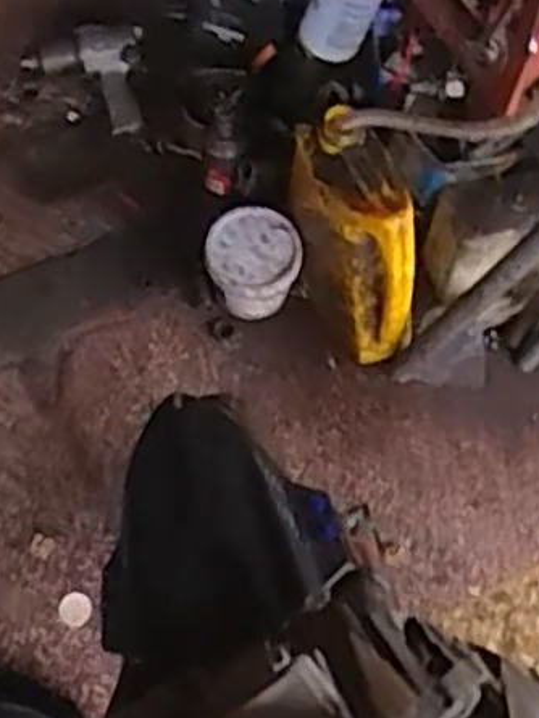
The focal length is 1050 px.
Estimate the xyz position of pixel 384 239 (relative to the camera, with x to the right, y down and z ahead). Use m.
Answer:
(0.127, -0.132, 1.150)

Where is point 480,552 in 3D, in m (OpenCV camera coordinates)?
(0.257, 0.235, 1.304)

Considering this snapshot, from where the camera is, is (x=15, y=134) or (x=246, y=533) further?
(x=15, y=134)

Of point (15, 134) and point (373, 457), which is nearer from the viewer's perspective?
point (373, 457)

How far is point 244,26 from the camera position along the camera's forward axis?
1.463 meters

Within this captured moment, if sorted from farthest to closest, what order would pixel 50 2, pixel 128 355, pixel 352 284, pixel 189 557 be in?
1. pixel 50 2
2. pixel 128 355
3. pixel 352 284
4. pixel 189 557

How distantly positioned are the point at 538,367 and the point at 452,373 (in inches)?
4.37

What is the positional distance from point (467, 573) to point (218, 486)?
1.729ft

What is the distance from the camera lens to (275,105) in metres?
1.469

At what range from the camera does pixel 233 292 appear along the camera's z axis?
52.71 inches

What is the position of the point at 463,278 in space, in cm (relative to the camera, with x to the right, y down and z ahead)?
(24.9, -10.4, 134.3)

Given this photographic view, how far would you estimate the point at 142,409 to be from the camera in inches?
53.06

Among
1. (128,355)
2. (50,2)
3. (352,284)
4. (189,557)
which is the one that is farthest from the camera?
(50,2)

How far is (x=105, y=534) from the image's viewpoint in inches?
49.62

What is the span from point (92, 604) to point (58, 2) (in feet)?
3.042

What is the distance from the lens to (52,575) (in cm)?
126.3

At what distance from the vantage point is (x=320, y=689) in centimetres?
43.7

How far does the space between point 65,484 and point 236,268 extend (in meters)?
0.339

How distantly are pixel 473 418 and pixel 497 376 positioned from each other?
6.4 cm

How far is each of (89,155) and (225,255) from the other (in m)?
0.327

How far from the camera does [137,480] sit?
0.884 metres

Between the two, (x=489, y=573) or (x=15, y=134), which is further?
(x=15, y=134)

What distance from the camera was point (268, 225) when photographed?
1.329 m
